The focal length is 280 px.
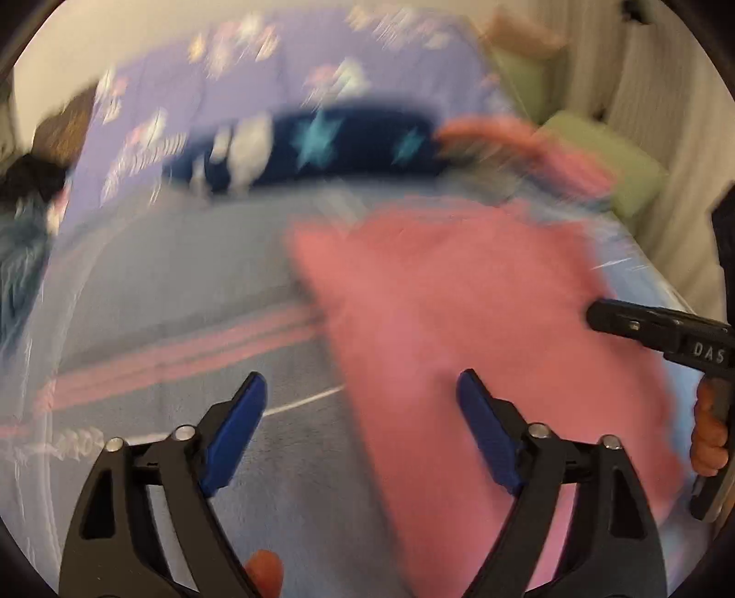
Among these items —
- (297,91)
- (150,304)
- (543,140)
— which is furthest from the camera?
(297,91)

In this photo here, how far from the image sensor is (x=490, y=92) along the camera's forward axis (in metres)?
0.698

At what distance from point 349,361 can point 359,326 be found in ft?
0.071

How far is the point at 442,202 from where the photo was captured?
25.6 cm

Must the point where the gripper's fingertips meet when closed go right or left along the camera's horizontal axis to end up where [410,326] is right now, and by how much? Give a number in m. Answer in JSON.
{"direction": "right", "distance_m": 0.025}

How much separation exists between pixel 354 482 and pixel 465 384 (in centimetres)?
6.4

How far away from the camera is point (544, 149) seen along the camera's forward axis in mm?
206

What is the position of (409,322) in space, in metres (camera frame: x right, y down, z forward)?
(0.025, 0.013, 0.154)

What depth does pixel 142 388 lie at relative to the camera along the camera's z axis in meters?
0.123

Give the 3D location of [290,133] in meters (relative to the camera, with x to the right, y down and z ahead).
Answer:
(-0.077, -0.172, 0.251)

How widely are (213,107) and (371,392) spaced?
0.780 m

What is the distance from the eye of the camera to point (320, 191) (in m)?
0.266

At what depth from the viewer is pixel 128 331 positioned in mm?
148

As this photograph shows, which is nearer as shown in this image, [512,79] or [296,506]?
[296,506]

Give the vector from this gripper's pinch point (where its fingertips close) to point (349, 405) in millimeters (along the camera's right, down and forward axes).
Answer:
(-7, 17, -2)

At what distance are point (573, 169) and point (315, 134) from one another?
0.916 feet

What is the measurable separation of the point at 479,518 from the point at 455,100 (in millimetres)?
924

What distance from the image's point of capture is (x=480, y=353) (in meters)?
0.140

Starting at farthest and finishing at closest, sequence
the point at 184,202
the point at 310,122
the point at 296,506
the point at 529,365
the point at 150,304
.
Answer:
the point at 184,202
the point at 310,122
the point at 150,304
the point at 529,365
the point at 296,506

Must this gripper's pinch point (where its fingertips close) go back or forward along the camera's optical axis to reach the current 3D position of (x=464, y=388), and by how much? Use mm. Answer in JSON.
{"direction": "back", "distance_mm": 23}

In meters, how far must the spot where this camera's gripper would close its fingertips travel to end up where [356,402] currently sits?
0.015

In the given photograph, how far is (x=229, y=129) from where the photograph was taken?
0.862 ft

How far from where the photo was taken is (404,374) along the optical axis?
134 mm

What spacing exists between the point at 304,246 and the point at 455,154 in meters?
0.256

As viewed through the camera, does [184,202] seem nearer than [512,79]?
Yes

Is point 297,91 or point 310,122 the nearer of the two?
point 310,122

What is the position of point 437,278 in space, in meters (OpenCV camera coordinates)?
(0.046, -0.013, 0.175)
